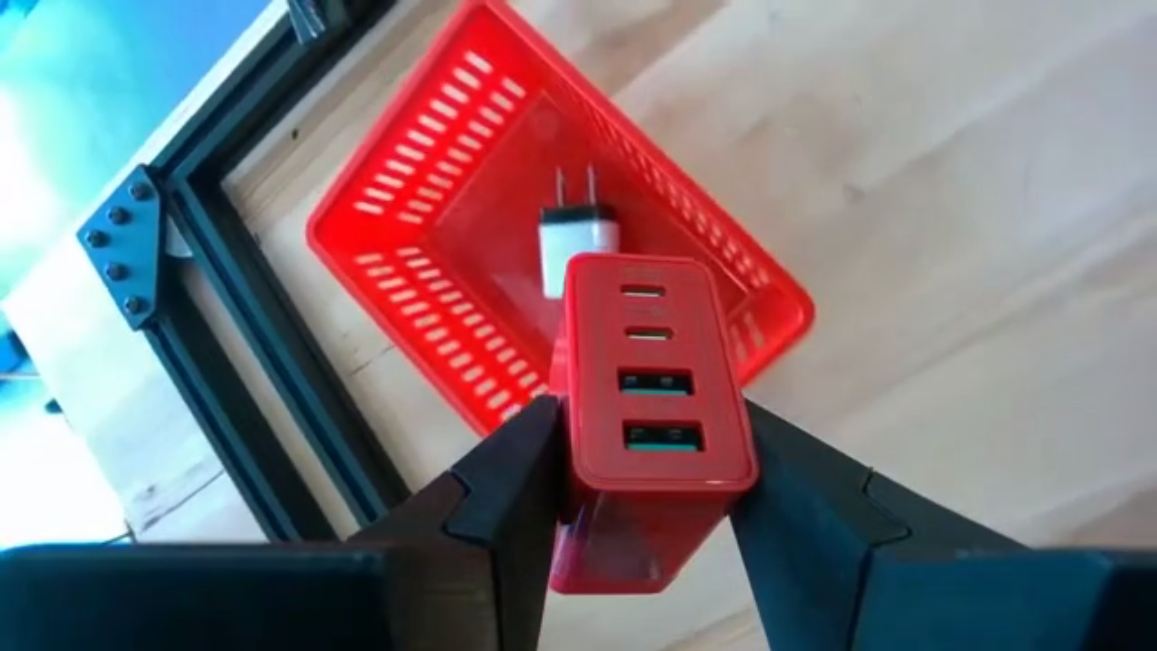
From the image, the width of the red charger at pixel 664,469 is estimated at 2.7 centimetres.
